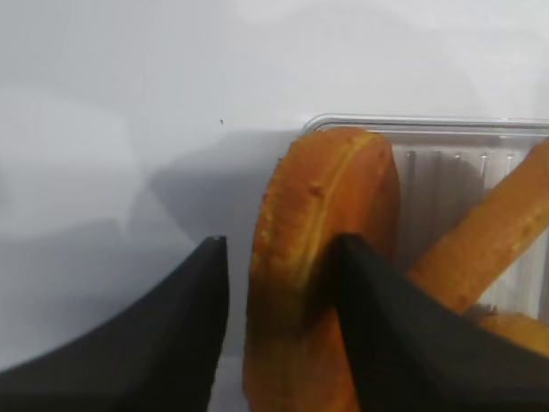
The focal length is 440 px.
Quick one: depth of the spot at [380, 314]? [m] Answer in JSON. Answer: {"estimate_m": 0.08}
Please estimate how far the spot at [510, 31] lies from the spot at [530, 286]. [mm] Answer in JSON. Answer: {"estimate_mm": 109}
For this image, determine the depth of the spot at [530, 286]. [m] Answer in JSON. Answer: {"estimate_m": 0.20}
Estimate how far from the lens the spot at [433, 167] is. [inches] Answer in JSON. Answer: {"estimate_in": 7}
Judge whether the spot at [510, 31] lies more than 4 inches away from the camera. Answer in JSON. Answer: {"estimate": true}
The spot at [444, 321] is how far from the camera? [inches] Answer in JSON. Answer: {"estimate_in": 3}
